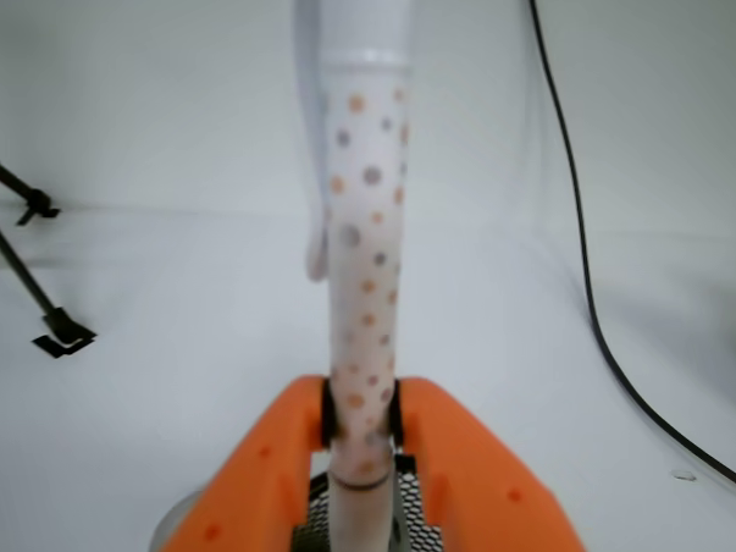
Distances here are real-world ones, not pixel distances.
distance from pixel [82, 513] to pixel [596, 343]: 37.0 cm
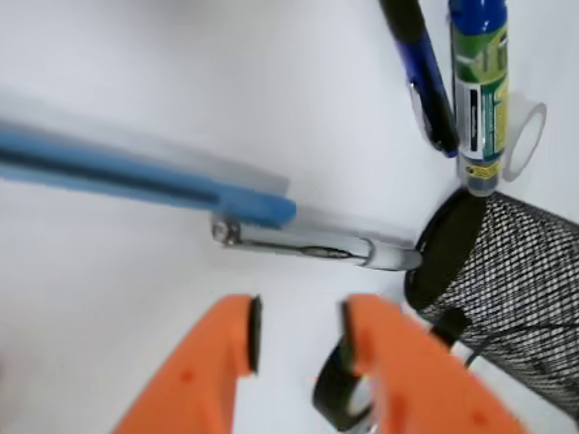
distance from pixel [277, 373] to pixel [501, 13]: 16.0 cm
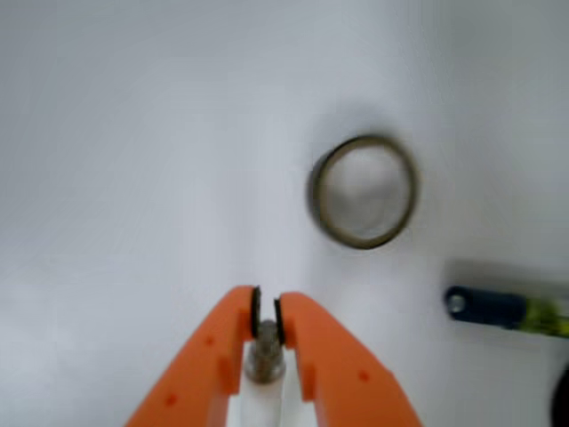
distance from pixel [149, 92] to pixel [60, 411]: 14.7 cm
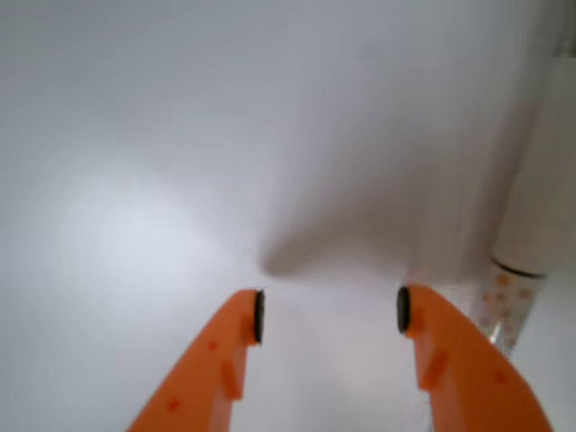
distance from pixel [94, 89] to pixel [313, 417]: 19.4 cm
